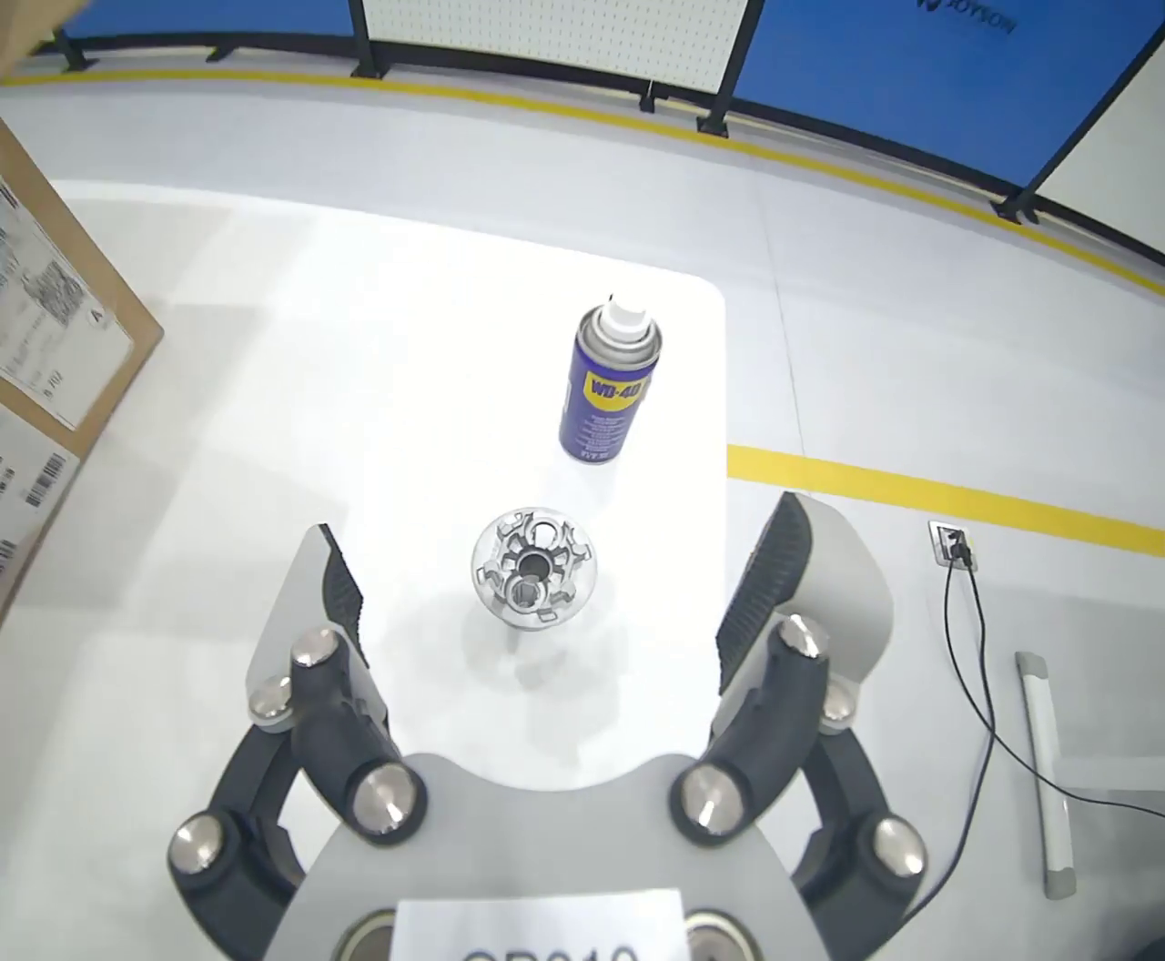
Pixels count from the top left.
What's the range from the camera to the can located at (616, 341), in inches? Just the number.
8.3
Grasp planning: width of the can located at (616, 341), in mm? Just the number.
43
